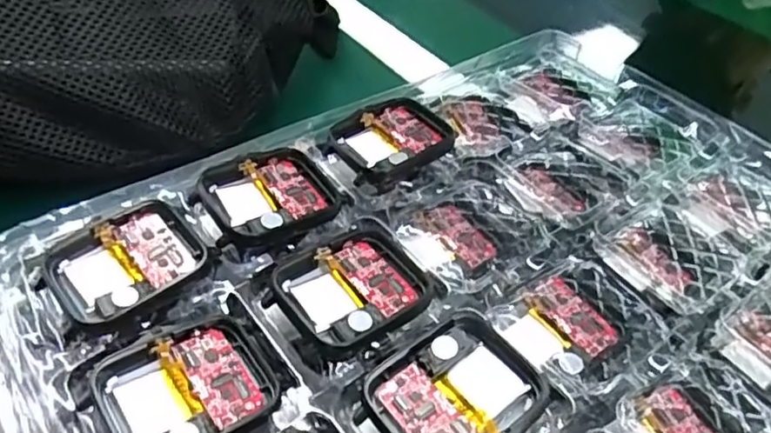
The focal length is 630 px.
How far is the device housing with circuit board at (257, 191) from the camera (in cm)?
22.4
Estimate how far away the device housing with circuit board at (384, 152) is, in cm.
25.2
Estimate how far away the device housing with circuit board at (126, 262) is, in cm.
19.7
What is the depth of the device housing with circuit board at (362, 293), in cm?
19.6
